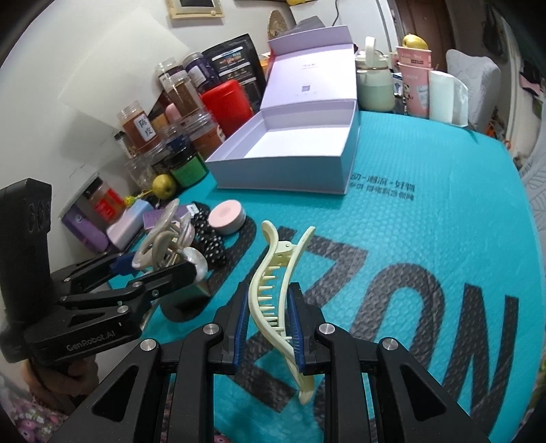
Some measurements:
Question: Which of the pink round tin and the teal bubble-textured mat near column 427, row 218 is at the greater distance from the camera?
Answer: pink round tin

Question: What distance separates the black polka-dot scrunchie from the camera (centimeters)? Digits only.
Answer: 25.3

Question: Grasp planning: width of the pink round tin (centimeters)? Digits only.
Answer: 4.8

Question: how far is it the pink round tin near column 227, row 217 to the black polka-dot scrunchie near column 209, row 242
Report lengths in centimeters. Digits only.
Answer: 4.1

